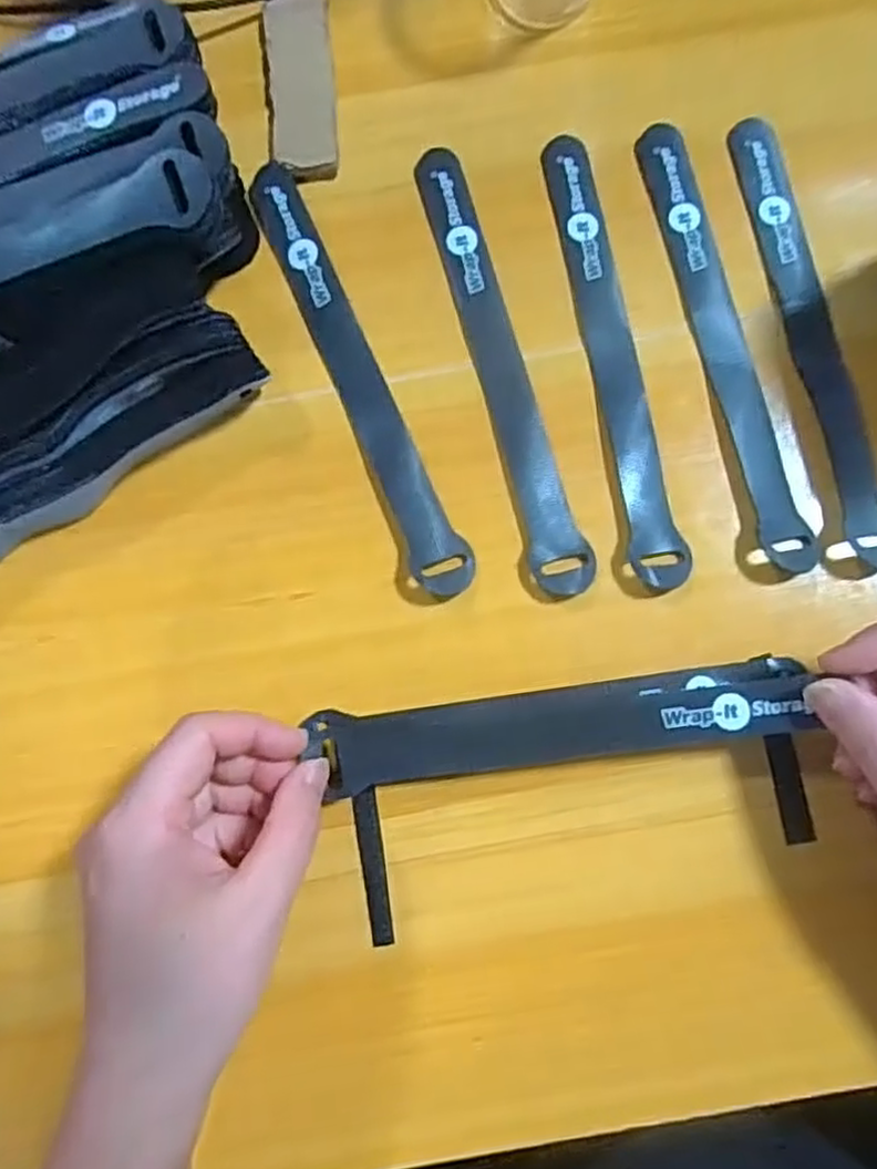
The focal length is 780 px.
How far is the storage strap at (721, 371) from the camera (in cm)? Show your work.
Edge pixels: (650, 127), (798, 576)
Physical span ≈ 19.9 cm
Apparent span = √((798 - 650)² + (576 - 127)²) = 473 px
Depth = focal length × physical span / apparent span = 780 × 19.9 / 473 = 32.8 cm
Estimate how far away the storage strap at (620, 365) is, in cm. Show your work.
Edge pixels: (552, 141), (668, 591)
Physical span ≈ 19.7 cm
Apparent span = √((668 - 552)² + (591 - 141)²) = 465 px
Depth = focal length × physical span / apparent span = 780 × 19.7 / 465 = 33.0 cm
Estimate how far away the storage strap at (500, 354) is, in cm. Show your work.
Edge pixels: (423, 153), (571, 597)
Physical span ≈ 19.9 cm
Apparent span = √((571 - 423)² + (597 - 153)²) = 468 px
Depth = focal length × physical span / apparent span = 780 × 19.9 / 468 = 33.2 cm
